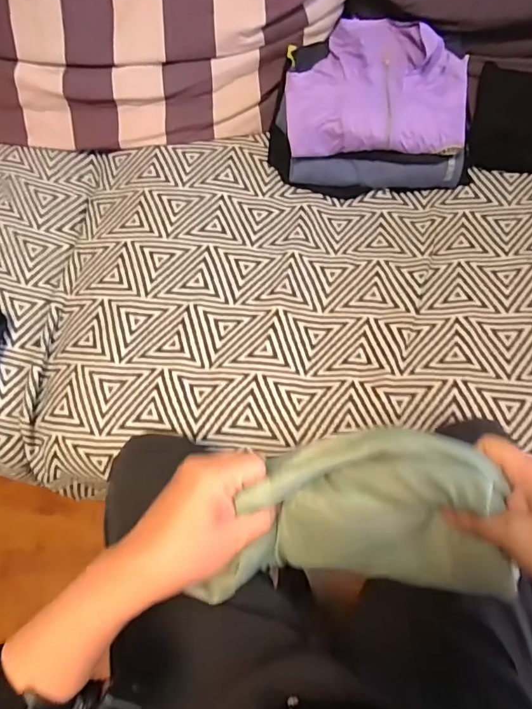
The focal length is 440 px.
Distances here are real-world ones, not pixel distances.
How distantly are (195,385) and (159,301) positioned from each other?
0.160 metres

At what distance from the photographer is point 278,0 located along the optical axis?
0.741 meters

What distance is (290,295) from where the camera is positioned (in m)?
0.711

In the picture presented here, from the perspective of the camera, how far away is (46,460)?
27.38 inches

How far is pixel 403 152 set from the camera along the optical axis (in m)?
0.716

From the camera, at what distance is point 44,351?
2.370 feet

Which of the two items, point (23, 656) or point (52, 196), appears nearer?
point (23, 656)

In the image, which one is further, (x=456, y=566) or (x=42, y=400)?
(x=42, y=400)

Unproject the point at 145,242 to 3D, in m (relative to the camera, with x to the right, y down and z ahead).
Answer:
(-0.203, -0.190, 0.753)

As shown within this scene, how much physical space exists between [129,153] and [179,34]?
8.48 inches

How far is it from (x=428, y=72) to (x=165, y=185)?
47.1 centimetres

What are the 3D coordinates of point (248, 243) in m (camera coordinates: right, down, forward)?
(-0.030, -0.188, 0.748)

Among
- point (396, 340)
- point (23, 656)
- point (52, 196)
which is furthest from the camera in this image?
point (52, 196)

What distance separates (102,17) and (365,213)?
0.545 meters

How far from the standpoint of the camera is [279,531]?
0.389 metres

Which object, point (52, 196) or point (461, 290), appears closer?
point (461, 290)

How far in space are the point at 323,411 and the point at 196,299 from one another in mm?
271

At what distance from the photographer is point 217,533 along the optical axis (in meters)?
0.336

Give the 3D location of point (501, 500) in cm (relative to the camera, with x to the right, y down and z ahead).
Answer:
(18.1, 11.2, 33.2)

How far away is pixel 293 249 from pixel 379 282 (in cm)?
15.4

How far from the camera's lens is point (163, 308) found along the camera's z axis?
71.4 cm

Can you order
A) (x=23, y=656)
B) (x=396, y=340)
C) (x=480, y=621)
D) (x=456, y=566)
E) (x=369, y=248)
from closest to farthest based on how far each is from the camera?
1. (x=23, y=656)
2. (x=456, y=566)
3. (x=480, y=621)
4. (x=396, y=340)
5. (x=369, y=248)

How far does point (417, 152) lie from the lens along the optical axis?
71.3 cm
